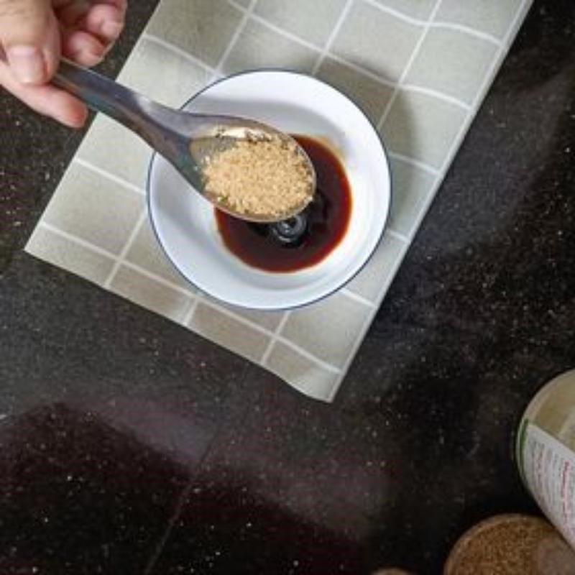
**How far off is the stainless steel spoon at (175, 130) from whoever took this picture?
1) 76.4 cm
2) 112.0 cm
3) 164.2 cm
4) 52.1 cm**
1) 76.4 cm

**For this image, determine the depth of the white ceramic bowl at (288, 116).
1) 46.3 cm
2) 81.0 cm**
2) 81.0 cm

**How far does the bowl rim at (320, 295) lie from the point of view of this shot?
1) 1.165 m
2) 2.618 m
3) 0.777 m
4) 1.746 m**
3) 0.777 m

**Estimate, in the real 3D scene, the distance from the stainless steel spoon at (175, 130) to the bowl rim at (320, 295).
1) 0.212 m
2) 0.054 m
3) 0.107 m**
3) 0.107 m

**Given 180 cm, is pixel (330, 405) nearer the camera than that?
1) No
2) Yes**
2) Yes

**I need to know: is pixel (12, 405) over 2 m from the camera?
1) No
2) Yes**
1) No

